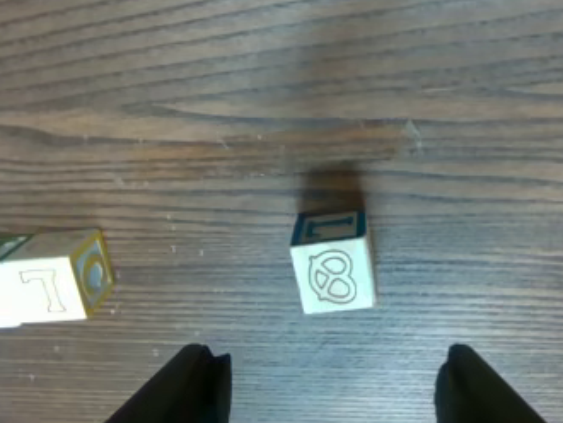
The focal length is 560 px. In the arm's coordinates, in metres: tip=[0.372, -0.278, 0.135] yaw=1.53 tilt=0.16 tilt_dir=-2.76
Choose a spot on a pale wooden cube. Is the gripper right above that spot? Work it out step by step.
Pale wooden cube: pixel (330, 246)
Spot straight below the gripper: (335, 159)
Gap right in the image ≈ -0.001 m
Gap up in the image ≈ -0.025 m
Image right, in the arm's axes = (cos(yaw), sin(yaw)) = (cos(1.53), sin(1.53)) = (0.041, 0.999)
Image up, in the arm's axes = (-sin(yaw), cos(yaw)) = (-0.999, 0.041)
Move = gap right * image right + gap up * image up = -0.001 * (0.041, 0.999) + (-0.025) * (-0.999, 0.041) = (0.025, -0.002) m
Goal = tip + move = (0.372, -0.278) + (0.025, -0.002) = (0.397, -0.280) m
Length of the move = sqrt(0.025^2 + (-0.002)^2) = 0.025 m
Lined up (within 0.02 m)? 0.025 >= 0.02, so no
